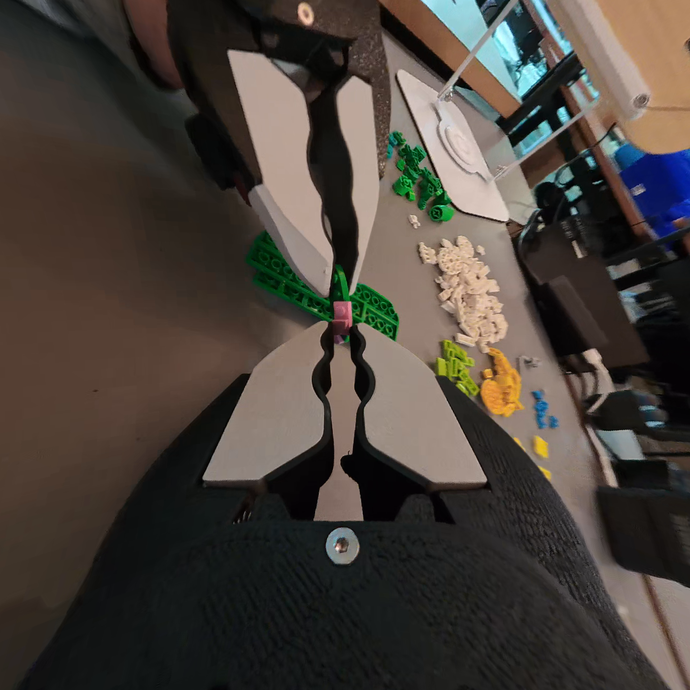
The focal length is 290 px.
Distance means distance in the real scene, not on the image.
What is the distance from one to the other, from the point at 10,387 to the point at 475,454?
6.28 inches

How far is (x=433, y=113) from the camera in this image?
0.41 m

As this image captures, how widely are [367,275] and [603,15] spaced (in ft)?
1.17

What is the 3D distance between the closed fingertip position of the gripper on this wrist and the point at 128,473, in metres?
0.11

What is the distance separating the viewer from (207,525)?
0.185ft

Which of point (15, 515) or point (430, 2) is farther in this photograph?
point (430, 2)

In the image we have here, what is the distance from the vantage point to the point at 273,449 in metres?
0.07

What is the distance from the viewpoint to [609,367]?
42.6 cm

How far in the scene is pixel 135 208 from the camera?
0.15m

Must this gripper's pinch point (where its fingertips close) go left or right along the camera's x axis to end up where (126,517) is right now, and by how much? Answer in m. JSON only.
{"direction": "left", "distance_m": 0.043}

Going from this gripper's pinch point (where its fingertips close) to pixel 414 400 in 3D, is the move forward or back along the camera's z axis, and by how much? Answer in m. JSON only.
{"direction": "back", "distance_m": 0.059}

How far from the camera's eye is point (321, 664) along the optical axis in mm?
38

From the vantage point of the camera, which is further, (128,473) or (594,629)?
(128,473)

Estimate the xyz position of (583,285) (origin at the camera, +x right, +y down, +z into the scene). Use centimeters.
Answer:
(37.4, -9.4, 45.4)

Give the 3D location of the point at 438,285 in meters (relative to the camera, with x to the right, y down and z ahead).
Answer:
(0.092, -0.059, 0.287)

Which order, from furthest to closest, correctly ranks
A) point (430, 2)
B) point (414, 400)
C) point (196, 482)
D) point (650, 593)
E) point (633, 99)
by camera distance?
1. point (430, 2)
2. point (650, 593)
3. point (633, 99)
4. point (414, 400)
5. point (196, 482)

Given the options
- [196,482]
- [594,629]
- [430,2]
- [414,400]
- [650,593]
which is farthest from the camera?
[430,2]

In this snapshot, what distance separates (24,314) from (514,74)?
3885 millimetres

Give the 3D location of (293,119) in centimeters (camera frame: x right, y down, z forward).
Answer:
(-2.0, -8.7, 11.2)

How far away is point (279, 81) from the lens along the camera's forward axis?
106 millimetres

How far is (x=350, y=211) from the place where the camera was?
134 mm

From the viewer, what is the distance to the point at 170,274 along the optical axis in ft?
0.49

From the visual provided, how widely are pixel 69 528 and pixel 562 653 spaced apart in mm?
146

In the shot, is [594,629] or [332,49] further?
[332,49]

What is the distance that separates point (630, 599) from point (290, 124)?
494 millimetres

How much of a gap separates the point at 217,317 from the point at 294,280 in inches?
1.94

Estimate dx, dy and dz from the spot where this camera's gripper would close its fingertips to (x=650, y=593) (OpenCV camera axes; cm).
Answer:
(33.8, 28.2, 17.5)
